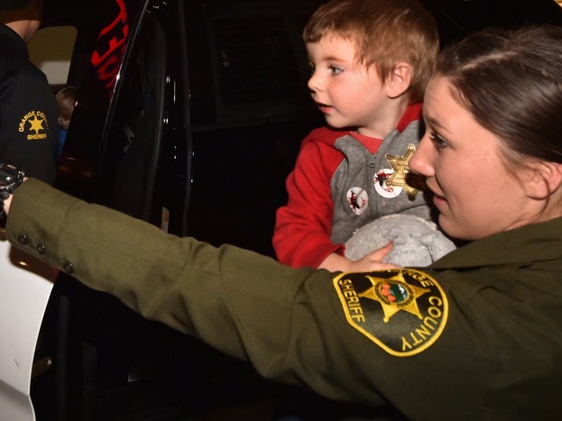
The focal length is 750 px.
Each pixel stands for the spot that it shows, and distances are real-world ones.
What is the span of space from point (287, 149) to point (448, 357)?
1299 millimetres

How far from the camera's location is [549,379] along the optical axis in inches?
35.8

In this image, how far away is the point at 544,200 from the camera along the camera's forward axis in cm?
99

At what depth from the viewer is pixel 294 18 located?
229 cm

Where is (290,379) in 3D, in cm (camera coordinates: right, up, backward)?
(1, -20, -91)

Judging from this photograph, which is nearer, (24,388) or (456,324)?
(456,324)

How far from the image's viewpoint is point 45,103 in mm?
1748

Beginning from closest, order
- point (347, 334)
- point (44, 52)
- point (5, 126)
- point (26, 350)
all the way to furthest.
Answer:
point (347, 334)
point (26, 350)
point (5, 126)
point (44, 52)

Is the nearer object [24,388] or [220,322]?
[220,322]

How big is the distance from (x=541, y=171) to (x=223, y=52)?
1.28 meters

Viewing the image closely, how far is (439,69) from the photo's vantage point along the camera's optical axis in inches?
40.4

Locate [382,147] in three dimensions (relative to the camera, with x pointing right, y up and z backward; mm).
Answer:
(224, 141, -1675)

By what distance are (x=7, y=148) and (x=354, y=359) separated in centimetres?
112

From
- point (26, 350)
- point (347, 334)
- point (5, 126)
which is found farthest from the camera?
point (5, 126)

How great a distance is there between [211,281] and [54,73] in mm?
3343

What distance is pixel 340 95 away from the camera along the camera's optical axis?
169cm

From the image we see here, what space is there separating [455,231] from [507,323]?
0.21m

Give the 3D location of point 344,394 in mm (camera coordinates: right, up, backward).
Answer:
(75, -220, -906)

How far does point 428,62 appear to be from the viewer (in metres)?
1.75

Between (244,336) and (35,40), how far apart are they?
336 centimetres

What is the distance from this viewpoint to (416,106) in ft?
5.67

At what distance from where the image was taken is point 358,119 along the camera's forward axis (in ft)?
5.65

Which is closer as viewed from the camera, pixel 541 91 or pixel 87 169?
pixel 541 91
